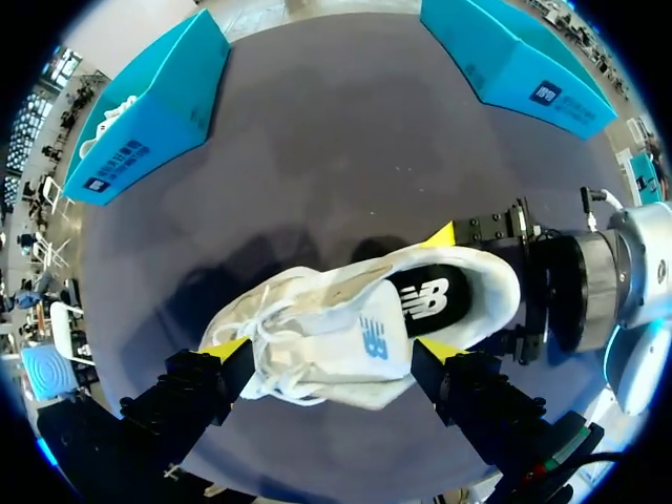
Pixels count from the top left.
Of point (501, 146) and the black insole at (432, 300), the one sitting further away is point (501, 146).
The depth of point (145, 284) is 25.9 cm.
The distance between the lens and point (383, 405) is 10.5 cm.
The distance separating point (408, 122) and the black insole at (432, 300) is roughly 21.2 cm.
